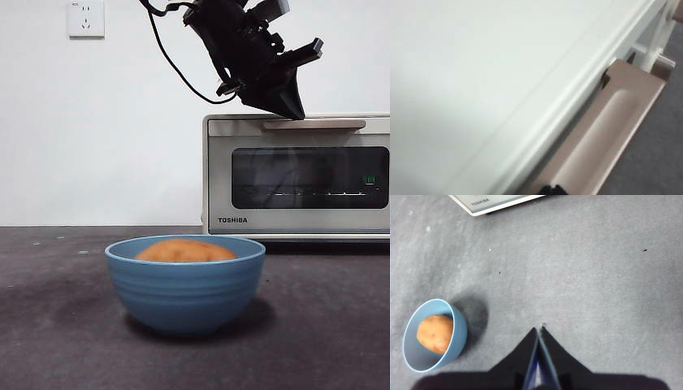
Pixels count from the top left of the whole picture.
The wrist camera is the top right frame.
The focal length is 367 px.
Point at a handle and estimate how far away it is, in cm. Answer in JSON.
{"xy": [610, 136], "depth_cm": 15.1}
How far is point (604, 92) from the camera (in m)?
0.162
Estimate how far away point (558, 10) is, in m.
0.172
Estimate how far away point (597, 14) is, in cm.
17.2
